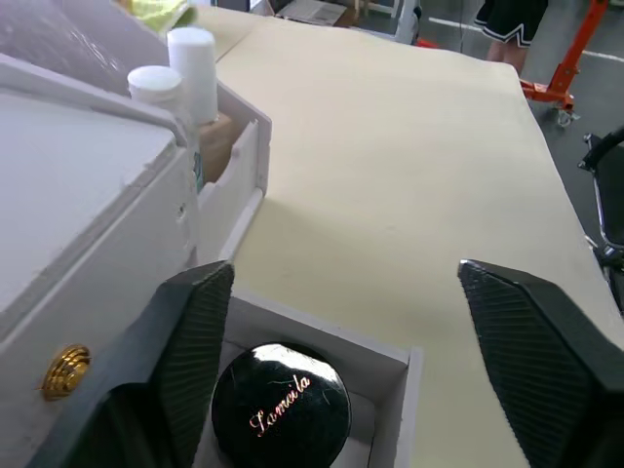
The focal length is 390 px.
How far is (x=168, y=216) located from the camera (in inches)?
5.05

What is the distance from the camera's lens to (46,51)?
0.726 feet

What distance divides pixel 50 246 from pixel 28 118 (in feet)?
0.199

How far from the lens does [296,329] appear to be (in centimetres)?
15.6

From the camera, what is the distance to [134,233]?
110 mm

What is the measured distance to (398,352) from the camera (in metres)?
0.149

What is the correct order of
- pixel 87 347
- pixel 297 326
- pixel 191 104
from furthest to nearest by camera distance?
pixel 191 104, pixel 297 326, pixel 87 347

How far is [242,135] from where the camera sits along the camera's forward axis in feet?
0.744

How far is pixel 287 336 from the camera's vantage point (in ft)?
0.533

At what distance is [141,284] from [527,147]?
0.405 metres

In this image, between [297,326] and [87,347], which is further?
[297,326]

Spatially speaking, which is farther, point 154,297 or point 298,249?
point 298,249

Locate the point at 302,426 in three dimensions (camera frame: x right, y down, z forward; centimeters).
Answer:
(-0.3, 6.9, 13.5)

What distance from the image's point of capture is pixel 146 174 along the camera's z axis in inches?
4.50

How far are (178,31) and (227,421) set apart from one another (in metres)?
0.179

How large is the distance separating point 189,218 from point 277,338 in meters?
0.064

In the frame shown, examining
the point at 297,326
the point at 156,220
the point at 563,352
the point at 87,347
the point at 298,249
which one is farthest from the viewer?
the point at 298,249

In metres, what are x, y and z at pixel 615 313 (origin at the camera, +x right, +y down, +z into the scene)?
(0.199, 0.053, 0.245)

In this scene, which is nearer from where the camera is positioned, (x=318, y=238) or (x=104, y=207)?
(x=104, y=207)

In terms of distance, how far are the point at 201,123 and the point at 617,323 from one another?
0.282m

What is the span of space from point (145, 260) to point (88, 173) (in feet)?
0.100

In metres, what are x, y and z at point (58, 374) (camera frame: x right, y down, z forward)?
(-0.060, 0.034, 0.090)

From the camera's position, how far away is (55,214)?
0.315ft
